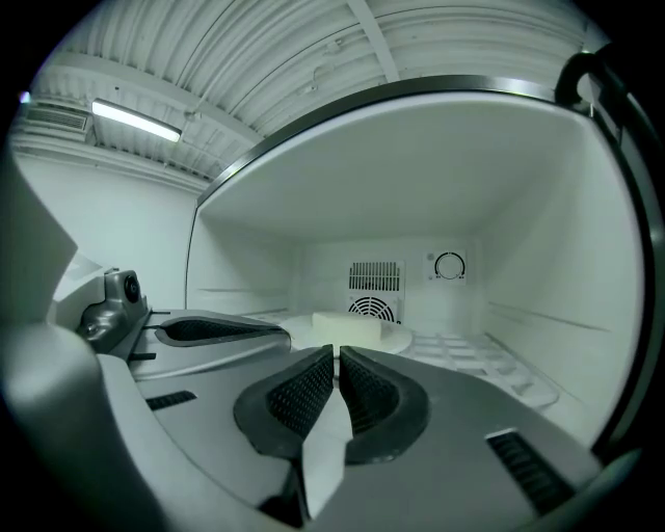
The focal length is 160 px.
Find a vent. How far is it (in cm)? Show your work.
Pixel: (368, 306)
Edges: (353, 302), (394, 312)
Size in the image = √((394 - 353)² + (312 - 302)²) = 42 px
Real size ≈ 7.6 cm
Distance from the camera = focal length × real size / size in the image = 160 × 7.6 / 42 = 29.0 cm
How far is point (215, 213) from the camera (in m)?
0.191
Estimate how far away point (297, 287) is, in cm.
36.1
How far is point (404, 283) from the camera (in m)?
0.257
